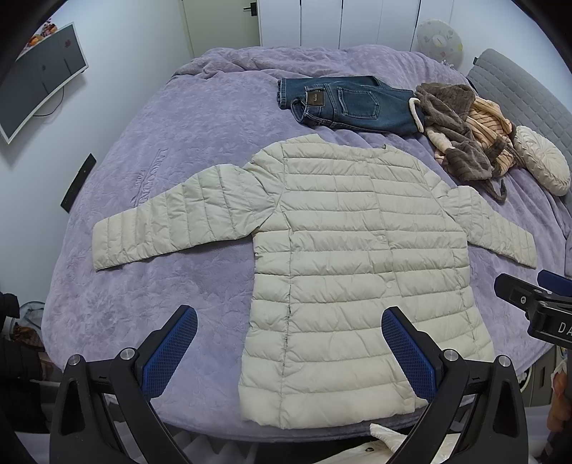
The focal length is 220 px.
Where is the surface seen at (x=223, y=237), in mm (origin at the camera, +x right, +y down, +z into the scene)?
(-106, -9, 352)

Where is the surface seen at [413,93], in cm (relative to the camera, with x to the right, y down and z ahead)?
(44.3, -52.7, 54.5)

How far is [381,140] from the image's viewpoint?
1.686 feet

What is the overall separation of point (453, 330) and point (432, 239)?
16.9 centimetres

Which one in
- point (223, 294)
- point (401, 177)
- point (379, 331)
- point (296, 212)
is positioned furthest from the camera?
point (401, 177)

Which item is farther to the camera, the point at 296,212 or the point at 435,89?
the point at 435,89

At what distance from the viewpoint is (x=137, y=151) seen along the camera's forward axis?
1.627ft

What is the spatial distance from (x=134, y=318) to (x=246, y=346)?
217 millimetres

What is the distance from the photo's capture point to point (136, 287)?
1.082 ft

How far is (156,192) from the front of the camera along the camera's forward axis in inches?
16.69

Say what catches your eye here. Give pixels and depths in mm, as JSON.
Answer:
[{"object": "bed", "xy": [200, 136], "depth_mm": 511}, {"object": "jacket", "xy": [358, 271], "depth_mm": 321}]

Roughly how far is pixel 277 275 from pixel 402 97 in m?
0.69

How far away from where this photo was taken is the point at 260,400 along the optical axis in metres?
0.22

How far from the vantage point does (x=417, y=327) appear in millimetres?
272

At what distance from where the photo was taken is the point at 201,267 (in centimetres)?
34.7

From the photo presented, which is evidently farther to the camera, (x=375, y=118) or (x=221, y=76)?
(x=221, y=76)

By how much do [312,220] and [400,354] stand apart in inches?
11.82

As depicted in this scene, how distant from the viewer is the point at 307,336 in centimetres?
27.1
